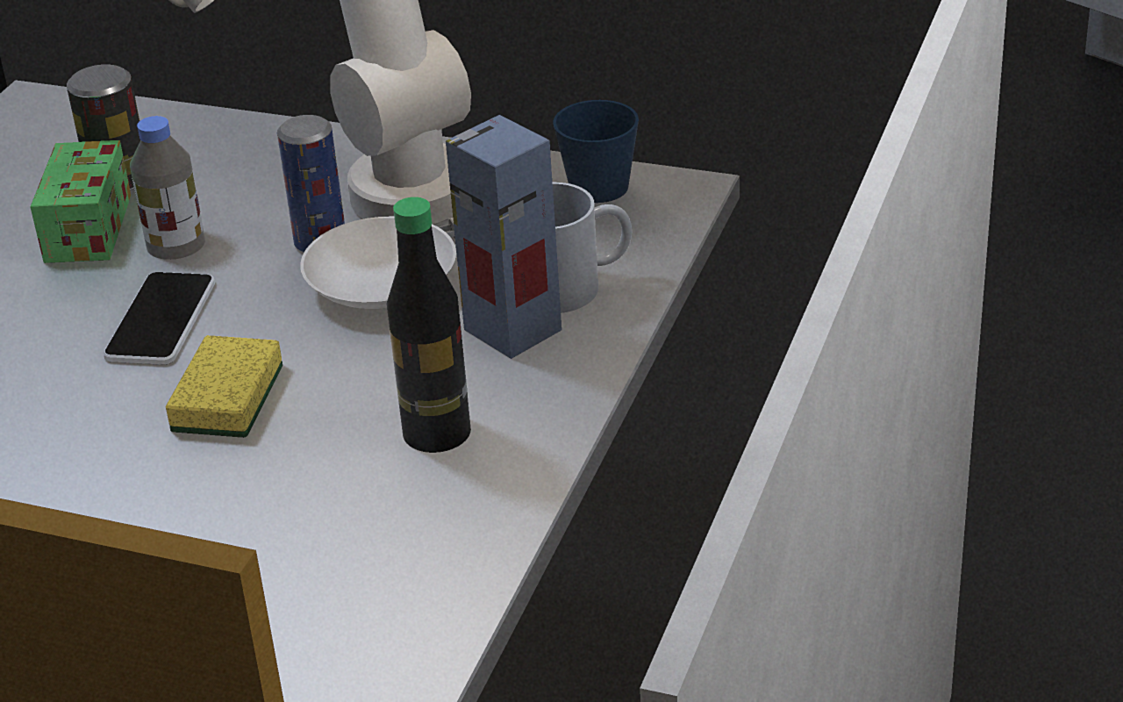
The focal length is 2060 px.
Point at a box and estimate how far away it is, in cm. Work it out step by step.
Pixel: (504, 234)
Edge pixels: (495, 117), (518, 355)
Size in pixels = sqrt((518 - 495)**2 + (355 - 117)**2) = 239 px
Physical size ~ 22.0 cm
Distance from the camera = focal length * physical size / size in pixels = 2060 * 22.0 / 239 = 189.6 cm
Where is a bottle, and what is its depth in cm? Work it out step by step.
Pixel: (425, 338)
Edge pixels: (390, 328), (460, 320)
Size in pixels = sqrt((460 - 390)**2 + (328 - 320)**2) = 70 px
Physical size ~ 5.8 cm
Distance from the camera = focal length * physical size / size in pixels = 2060 * 5.8 / 70 = 170.7 cm
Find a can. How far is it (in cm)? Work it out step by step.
Pixel: (310, 177)
Edge pixels: (302, 115), (320, 234)
Size in pixels = sqrt((320 - 302)**2 + (234 - 115)**2) = 120 px
Physical size ~ 11.9 cm
Distance from the camera = focal length * physical size / size in pixels = 2060 * 11.9 / 120 = 204.3 cm
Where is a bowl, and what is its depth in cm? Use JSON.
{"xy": [362, 261], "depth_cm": 202.2}
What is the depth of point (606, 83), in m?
3.751
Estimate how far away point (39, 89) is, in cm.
236.1
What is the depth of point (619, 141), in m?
2.048
